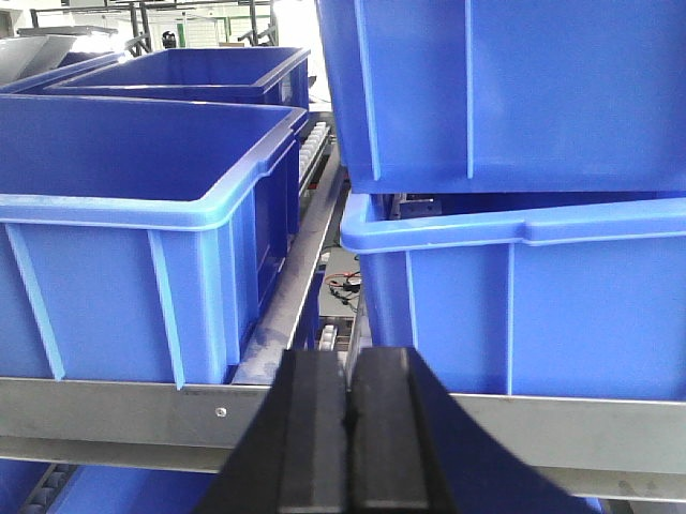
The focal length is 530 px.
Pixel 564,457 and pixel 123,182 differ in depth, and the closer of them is pixel 564,457.
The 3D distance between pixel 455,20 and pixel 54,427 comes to 43.1 centimetres.
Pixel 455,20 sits 32.9 centimetres from the camera.
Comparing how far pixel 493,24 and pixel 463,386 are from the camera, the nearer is pixel 493,24.
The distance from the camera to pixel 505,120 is 35.4 centimetres.
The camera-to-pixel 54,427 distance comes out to 43.4 centimetres.
